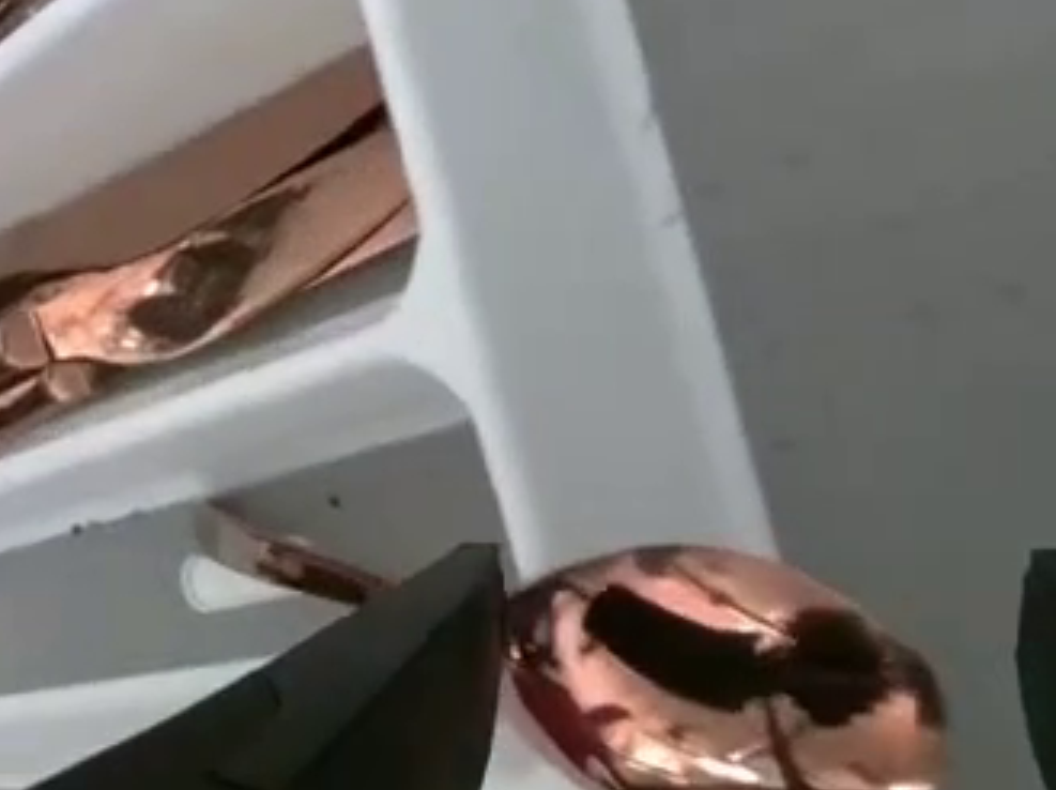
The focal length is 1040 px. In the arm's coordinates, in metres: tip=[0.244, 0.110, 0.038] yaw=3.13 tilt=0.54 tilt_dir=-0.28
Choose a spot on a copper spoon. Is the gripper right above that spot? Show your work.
Copper spoon: at (723, 688)
Spot straight below the gripper: (789, 556)
Error right in the image ≈ -0.004 m
Error up in the image ≈ -0.013 m
Image right, in the arm's axes = (cos(yaw), sin(yaw)) = (cos(3.13), sin(3.13)) = (-1.000, 0.012)
Image up, in the arm's axes = (-sin(yaw), cos(yaw)) = (-0.012, -1.000)
Move = error right * image right + error up * image up = -0.004 * (-1.000, 0.012) + (-0.013) * (-0.012, -1.000) = (0.004, 0.013) m
New position = tip + move = (0.244, 0.110) + (0.004, 0.013) = (0.248, 0.123) m
Length of the move = sqrt(0.004^2 + 0.013^2) = 0.014 m
Lined up (within 0.02 m)? 0.014 < 0.02, so yes
